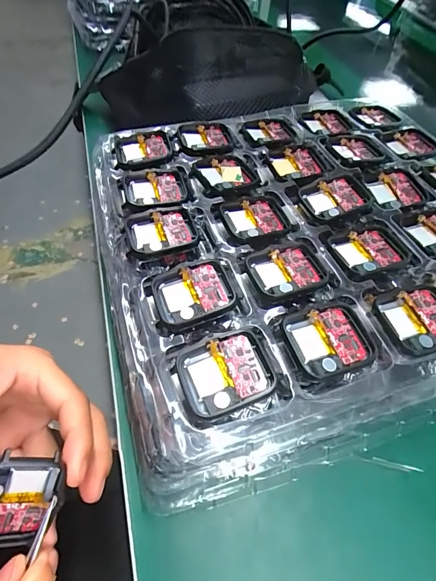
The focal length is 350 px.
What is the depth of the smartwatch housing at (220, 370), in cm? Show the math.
Edge pixels: (185, 396), (266, 360)
Real size ≈ 4.3 cm
Apparent size = √((266 − 185)² + (396 − 360)²) = 89 px
Depth = focal length × real size / apparent size = 350 × 4.3 / 89 = 16.9 cm
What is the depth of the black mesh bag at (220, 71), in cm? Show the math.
Edge pixels: (99, 91), (311, 70)
Real size ≈ 24.4 cm
Apparent size = √((311 − 99)² + (91 − 70)²) = 213 px
Depth = focal length × real size / apparent size = 350 × 24.4 / 213 = 40.1 cm
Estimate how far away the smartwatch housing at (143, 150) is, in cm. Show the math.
Edge pixels: (116, 155), (170, 146)
Real size ≈ 4.4 cm
Apparent size = √((170 − 116)² + (155 − 146)²) = 55 px
Depth = focal length × real size / apparent size = 350 × 4.4 / 55 = 28.0 cm
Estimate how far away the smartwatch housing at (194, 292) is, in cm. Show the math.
Edge pixels: (156, 310), (229, 280)
Real size ≈ 4.4 cm
Apparent size = √((229 − 156)² + (310 − 280)²) = 79 px
Depth = focal length × real size / apparent size = 350 × 4.4 / 79 = 19.5 cm
